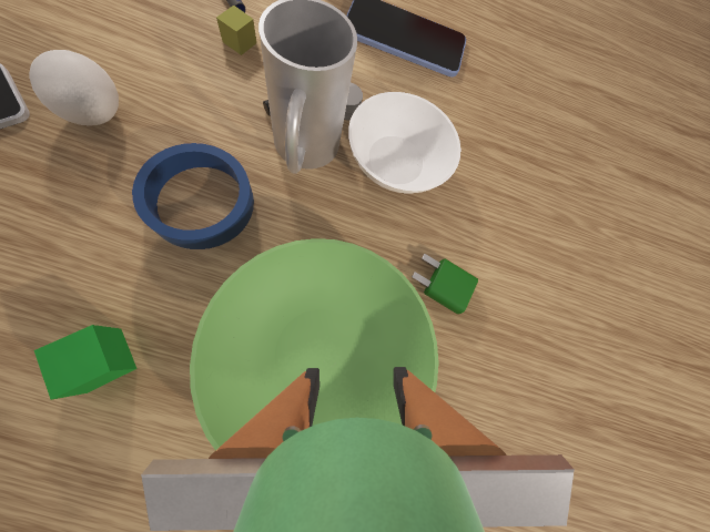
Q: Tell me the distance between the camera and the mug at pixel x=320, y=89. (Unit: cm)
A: 21.8
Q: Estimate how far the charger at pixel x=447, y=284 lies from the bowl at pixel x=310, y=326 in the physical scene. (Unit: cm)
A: 13.3
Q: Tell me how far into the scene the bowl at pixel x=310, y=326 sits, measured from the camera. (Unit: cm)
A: 26.2
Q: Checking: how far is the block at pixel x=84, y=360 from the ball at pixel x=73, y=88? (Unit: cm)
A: 21.5
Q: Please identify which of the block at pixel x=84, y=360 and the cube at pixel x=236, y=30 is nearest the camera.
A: block
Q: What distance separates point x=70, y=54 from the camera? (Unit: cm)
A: 24.2
